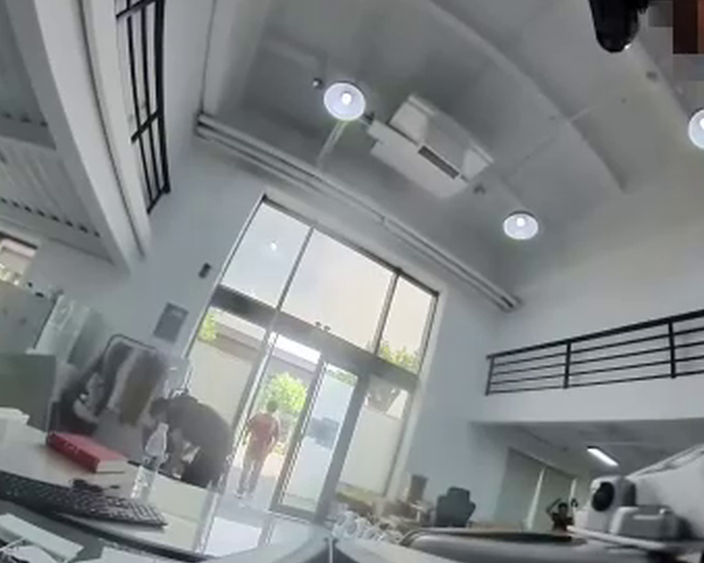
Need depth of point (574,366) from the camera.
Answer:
4.03 m.
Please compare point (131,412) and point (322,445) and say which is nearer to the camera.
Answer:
Point (131,412).
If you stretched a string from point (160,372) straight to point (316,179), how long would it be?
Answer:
3.51 m.
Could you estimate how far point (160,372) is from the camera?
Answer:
2.92 m.
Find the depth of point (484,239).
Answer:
5.99 m.
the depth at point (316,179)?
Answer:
4.93 m.
